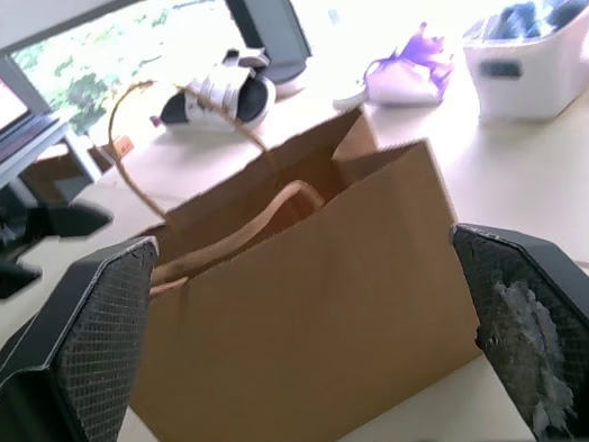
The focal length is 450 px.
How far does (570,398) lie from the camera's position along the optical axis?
0.07 meters

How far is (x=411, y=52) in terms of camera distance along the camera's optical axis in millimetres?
508

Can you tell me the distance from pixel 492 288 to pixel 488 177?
34.3 centimetres

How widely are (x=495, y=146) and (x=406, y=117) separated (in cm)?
12.3

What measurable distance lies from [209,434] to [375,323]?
10.8 centimetres

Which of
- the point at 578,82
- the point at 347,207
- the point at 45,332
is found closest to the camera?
the point at 45,332

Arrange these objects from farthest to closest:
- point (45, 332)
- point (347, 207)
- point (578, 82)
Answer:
1. point (578, 82)
2. point (347, 207)
3. point (45, 332)

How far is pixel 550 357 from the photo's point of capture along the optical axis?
7.2 centimetres

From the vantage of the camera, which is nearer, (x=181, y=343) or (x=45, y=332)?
(x=45, y=332)

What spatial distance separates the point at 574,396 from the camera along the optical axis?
0.07 meters

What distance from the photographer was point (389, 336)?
0.25m

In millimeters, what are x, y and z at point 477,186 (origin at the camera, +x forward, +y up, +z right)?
(397, 31, 160)

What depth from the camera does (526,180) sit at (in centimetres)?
38.2

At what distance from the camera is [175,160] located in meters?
0.70

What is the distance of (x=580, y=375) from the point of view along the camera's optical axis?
0.216 feet

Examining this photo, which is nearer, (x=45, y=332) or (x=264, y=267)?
(x=45, y=332)

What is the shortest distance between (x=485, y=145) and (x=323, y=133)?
0.741 ft

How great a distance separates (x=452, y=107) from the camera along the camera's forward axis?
1.635 feet

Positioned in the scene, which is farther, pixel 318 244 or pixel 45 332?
pixel 318 244

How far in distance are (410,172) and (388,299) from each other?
2.78 inches

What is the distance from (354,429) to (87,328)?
0.25 metres

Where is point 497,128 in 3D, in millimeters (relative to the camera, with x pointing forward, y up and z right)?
(442, 91, 199)

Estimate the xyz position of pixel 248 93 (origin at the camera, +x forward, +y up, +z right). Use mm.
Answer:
(663, 192, -69)
